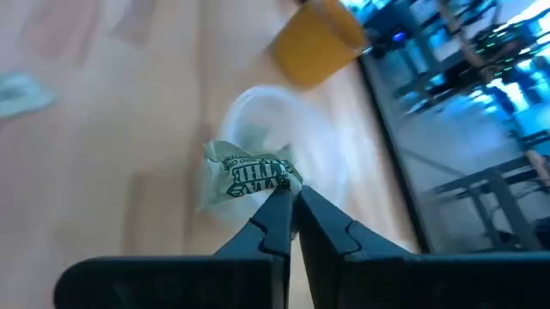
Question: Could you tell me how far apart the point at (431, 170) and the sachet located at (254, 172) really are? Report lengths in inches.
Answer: 127.8 inches

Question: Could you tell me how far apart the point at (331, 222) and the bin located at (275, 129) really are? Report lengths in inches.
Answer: 6.8 inches

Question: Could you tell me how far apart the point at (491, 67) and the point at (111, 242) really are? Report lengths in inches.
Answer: 145.9 inches

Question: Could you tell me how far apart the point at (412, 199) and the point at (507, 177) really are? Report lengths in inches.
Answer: 125.4 inches

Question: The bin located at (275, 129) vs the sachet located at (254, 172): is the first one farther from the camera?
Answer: Yep

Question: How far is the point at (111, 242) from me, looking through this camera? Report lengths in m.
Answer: 0.178 meters

